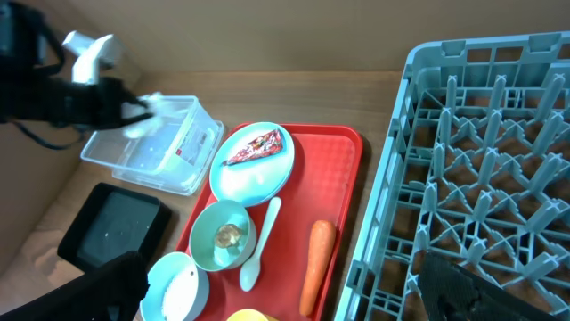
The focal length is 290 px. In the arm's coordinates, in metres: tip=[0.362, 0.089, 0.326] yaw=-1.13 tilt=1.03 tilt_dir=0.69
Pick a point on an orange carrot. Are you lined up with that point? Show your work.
Orange carrot: at (323, 232)
Spot straight below the gripper: (386, 318)
Offset right in the picture ≈ -0.065 m
Offset up in the picture ≈ 0.109 m
Picture right, in the arm's axes = (cos(yaw), sin(yaw)) = (cos(-1.13), sin(-1.13)) = (0.427, -0.904)
Picture up, in the arm's axes = (-sin(yaw), cos(yaw)) = (0.904, 0.427)
Move = offset right · picture right + offset up · picture up = -0.065 · (0.427, -0.904) + 0.109 · (0.904, 0.427) = (0.071, 0.105) m
Target = tip + move = (0.362, 0.089) + (0.071, 0.105) = (0.433, 0.194) m
Length of the move = √(0.071² + 0.105²) = 0.127 m
Lined up (within 0.02 m)? 0.127 ≥ 0.02, so no
